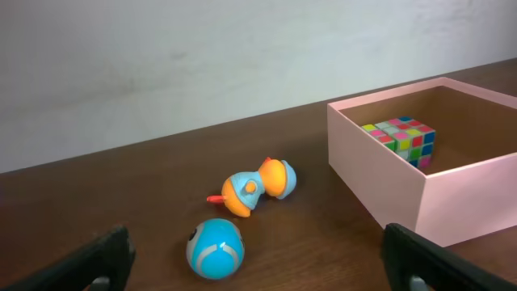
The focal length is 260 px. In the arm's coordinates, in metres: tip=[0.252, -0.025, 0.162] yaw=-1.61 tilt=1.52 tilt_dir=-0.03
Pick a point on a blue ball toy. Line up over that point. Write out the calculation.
Blue ball toy: at (216, 243)
Where the gripper would land: below the picture
Offset right in the picture ~ -0.059 m
Offset up in the picture ~ 0.106 m
Picture right, in the arm's axes = (cos(yaw), sin(yaw)) = (cos(-1.61), sin(-1.61)) = (-0.039, -0.999)
Picture up, in the arm's axes = (-sin(yaw), cos(yaw)) = (0.999, -0.039)
Move = offset right * picture right + offset up * picture up = -0.059 * (-0.039, -0.999) + 0.106 * (0.999, -0.039) = (0.108, 0.055) m
New position = tip + move = (0.252, -0.025) + (0.108, 0.055) = (0.360, 0.030) m
Length of the move = sqrt(0.108**2 + 0.055**2) = 0.121 m
Lined up to begin with (within 0.02 m)? 0.121 >= 0.02, so no
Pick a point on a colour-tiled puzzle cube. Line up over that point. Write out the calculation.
Colour-tiled puzzle cube: at (406, 136)
Where the gripper would land: below the picture
Offset right in the picture ~ 0.183 m
Offset up in the picture ~ 0.244 m
Picture right, in the arm's axes = (cos(yaw), sin(yaw)) = (cos(-1.61), sin(-1.61)) = (-0.039, -0.999)
Picture up, in the arm's axes = (-sin(yaw), cos(yaw)) = (0.999, -0.039)
Move = offset right * picture right + offset up * picture up = 0.183 * (-0.039, -0.999) + 0.244 * (0.999, -0.039) = (0.237, -0.192) m
New position = tip + move = (0.252, -0.025) + (0.237, -0.192) = (0.489, -0.217) m
Length of the move = sqrt(0.237**2 + (-0.192)**2) = 0.305 m
Lined up to begin with (within 0.02 m)? 0.305 >= 0.02, so no
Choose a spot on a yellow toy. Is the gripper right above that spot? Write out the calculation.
Yellow toy: at (271, 181)
Where the gripper would land: below the picture
Offset right in the picture ~ -0.003 m
Offset up in the picture ~ 0.213 m
Picture right, in the arm's axes = (cos(yaw), sin(yaw)) = (cos(-1.61), sin(-1.61)) = (-0.039, -0.999)
Picture up, in the arm's axes = (-sin(yaw), cos(yaw)) = (0.999, -0.039)
Move = offset right * picture right + offset up * picture up = -0.003 * (-0.039, -0.999) + 0.213 * (0.999, -0.039) = (0.213, -0.005) m
New position = tip + move = (0.252, -0.025) + (0.213, -0.005) = (0.465, -0.030) m
Length of the move = sqrt(0.213**2 + (-0.005)**2) = 0.213 m
Lined up (within 0.02 m)? 0.213 >= 0.02, so no
